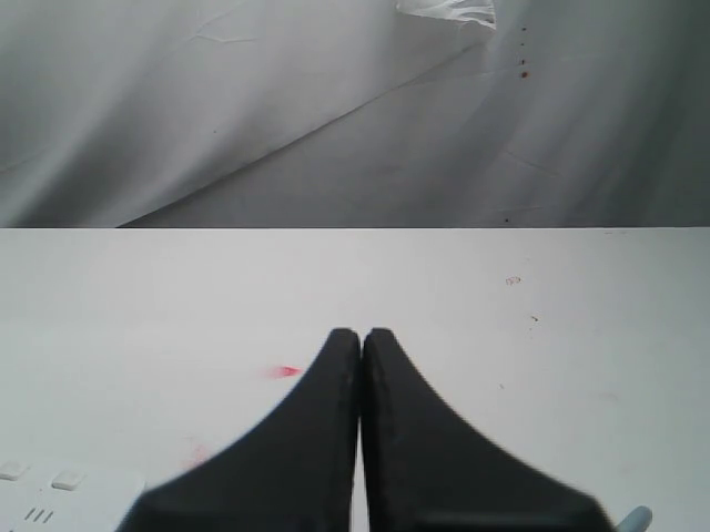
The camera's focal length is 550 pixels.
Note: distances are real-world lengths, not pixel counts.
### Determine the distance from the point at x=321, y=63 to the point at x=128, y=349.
Looks like 50.9 cm.

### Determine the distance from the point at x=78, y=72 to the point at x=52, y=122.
Looks like 10.3 cm.

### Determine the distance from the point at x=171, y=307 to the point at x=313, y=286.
Looks like 13.7 cm.

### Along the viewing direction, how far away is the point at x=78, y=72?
The depth is 87.2 cm.

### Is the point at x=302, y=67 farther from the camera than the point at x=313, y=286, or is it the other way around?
Farther: the point at x=302, y=67

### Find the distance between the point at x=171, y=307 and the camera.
Its depth is about 52.8 cm.

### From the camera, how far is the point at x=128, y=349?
Its depth is about 47.1 cm.

